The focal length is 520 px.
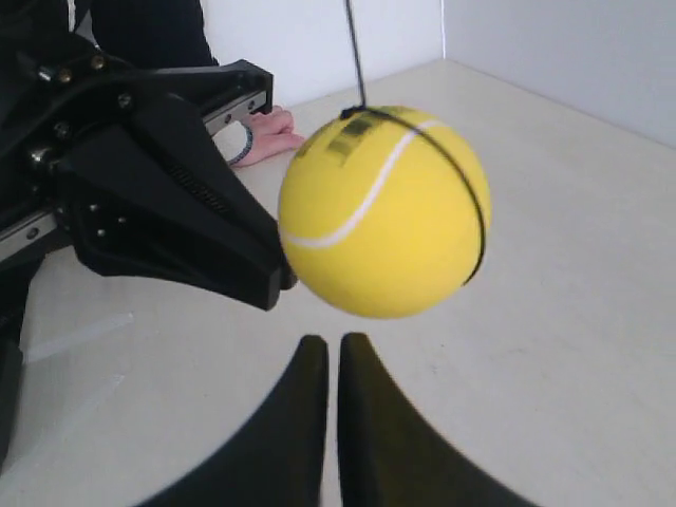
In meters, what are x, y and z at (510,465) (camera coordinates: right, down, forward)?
(0.104, 0.140, 0.313)

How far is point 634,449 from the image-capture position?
0.309 m

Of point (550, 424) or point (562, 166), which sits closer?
point (550, 424)

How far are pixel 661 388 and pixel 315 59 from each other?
0.694 m

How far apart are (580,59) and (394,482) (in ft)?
2.371

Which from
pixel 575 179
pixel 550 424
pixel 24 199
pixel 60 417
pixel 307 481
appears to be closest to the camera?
pixel 307 481

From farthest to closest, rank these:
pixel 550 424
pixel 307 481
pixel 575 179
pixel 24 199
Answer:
pixel 575 179 → pixel 550 424 → pixel 24 199 → pixel 307 481

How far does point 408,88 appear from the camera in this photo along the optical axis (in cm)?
88.7

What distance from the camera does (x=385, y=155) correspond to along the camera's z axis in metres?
0.108

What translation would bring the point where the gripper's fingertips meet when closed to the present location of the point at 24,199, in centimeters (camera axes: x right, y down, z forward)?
(-9.7, -4.2, 4.5)

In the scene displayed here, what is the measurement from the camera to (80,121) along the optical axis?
17.0cm

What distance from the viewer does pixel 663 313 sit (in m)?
0.392

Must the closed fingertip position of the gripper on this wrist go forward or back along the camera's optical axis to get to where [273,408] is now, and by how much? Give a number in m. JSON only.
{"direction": "back", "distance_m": 0.036}

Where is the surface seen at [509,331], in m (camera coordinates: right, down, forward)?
(0.133, 0.077, 0.401)

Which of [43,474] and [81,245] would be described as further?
[43,474]

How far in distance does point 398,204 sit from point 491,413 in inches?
11.14

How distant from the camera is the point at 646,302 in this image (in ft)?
1.323

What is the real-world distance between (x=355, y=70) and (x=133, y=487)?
2.422ft

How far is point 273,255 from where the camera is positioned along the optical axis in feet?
0.500

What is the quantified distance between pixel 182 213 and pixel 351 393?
8.7cm

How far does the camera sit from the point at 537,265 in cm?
45.8

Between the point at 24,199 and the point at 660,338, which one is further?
the point at 660,338

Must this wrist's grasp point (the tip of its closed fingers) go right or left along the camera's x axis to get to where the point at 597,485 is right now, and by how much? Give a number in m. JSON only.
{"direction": "right", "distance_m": 0.147}

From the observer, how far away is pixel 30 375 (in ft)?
1.457

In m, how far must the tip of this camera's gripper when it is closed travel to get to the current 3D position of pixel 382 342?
0.299

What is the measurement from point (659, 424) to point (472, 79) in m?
0.666

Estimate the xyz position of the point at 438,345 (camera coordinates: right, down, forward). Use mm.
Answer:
(78, 88, 399)
